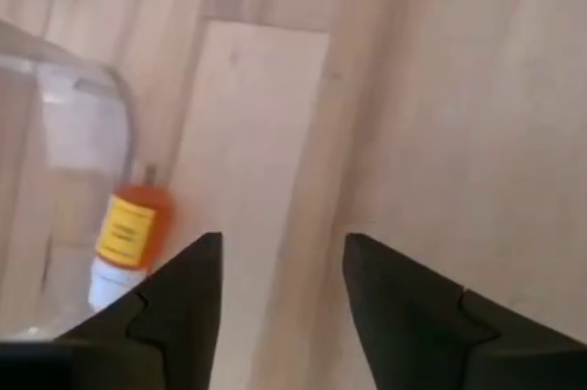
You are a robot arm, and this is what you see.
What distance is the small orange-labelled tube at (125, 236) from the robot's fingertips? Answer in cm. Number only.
5.3
